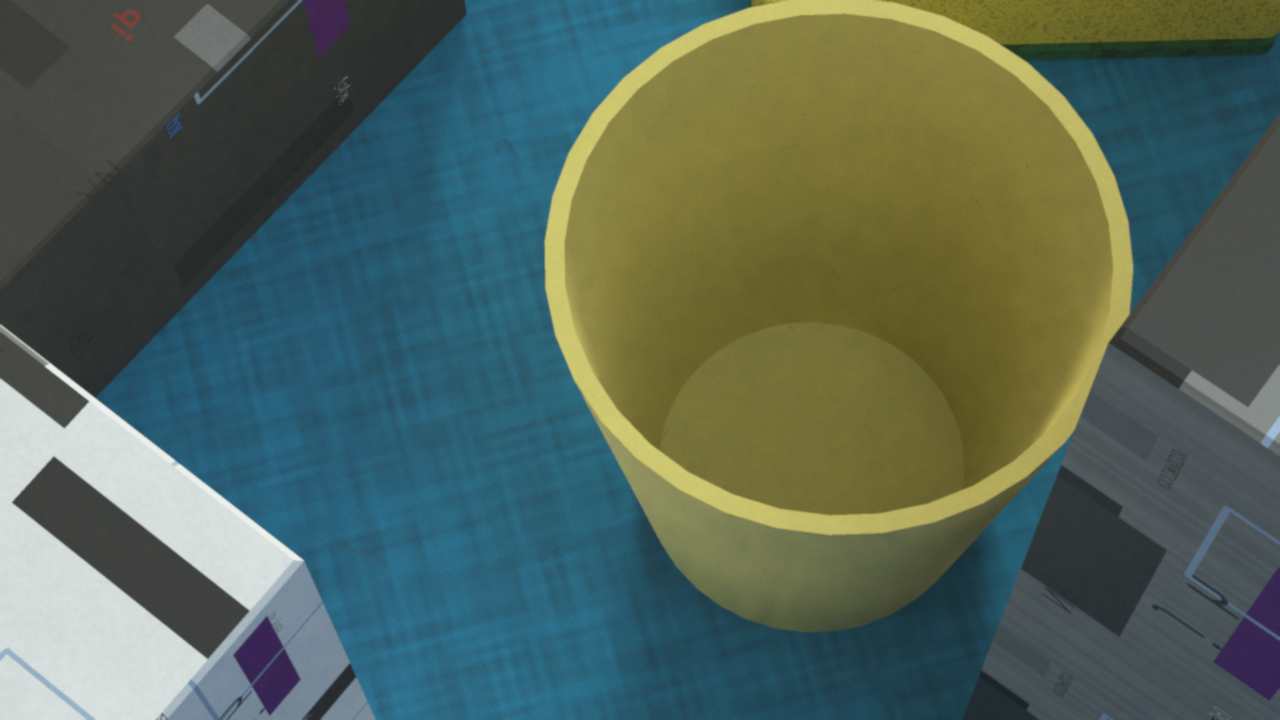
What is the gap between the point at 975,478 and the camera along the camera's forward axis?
481 millimetres

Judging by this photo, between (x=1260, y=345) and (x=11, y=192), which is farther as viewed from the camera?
(x=11, y=192)

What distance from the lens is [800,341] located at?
0.50 meters

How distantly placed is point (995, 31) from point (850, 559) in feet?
0.48

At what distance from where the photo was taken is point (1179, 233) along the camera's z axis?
0.51 meters

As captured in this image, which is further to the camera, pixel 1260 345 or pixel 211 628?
pixel 211 628

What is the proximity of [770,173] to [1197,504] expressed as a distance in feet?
0.57

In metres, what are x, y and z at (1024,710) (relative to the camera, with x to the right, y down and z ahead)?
(0.058, 0.053, 0.400)

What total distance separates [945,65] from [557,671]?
0.14 m

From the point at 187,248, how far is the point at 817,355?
0.12m

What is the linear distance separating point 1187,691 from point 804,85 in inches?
5.28

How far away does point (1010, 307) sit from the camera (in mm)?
455

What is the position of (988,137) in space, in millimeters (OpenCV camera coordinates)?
(57, -36, 432)

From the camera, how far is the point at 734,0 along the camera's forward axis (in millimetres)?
534

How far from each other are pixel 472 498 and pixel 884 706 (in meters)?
0.09

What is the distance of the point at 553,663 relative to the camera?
48.4 centimetres

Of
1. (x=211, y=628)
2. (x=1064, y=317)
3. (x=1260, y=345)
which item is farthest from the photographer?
(x=1064, y=317)

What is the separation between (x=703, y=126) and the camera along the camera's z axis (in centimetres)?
43.8

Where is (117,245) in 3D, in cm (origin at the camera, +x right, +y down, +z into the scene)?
(-9.3, -2.0, 47.1)

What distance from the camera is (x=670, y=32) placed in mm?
532

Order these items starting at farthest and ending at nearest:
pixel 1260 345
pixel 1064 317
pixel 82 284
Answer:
pixel 82 284 → pixel 1064 317 → pixel 1260 345

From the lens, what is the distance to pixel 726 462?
0.49 meters
